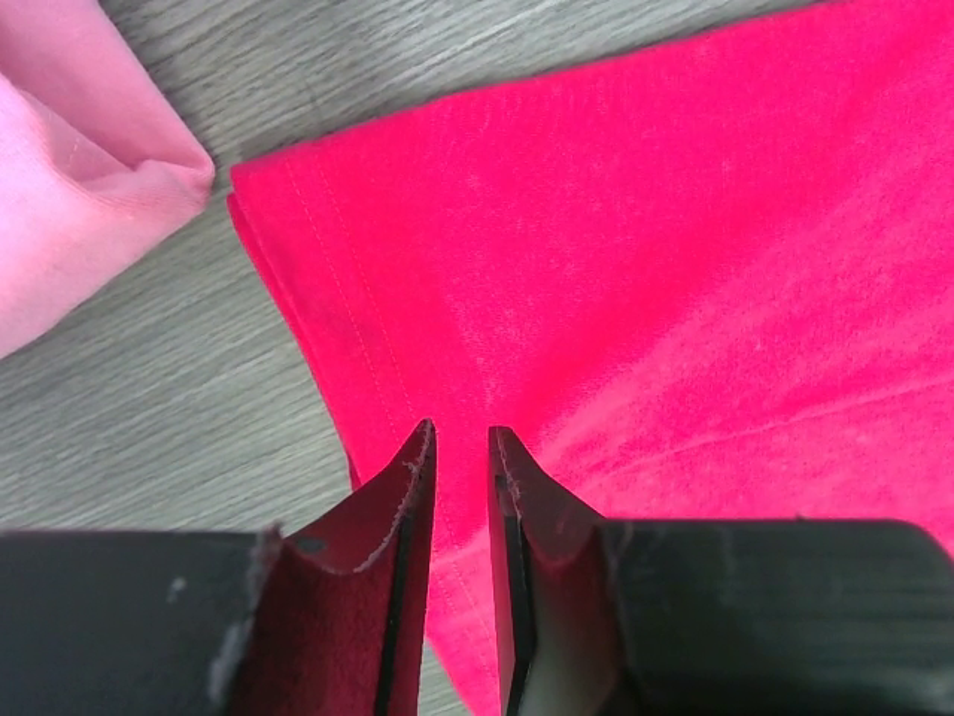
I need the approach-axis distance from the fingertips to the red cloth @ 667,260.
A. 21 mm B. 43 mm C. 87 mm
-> B
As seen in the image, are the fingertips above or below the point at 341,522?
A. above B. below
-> A
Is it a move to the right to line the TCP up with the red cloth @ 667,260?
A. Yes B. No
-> A
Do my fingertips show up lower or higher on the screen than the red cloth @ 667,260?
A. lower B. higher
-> A
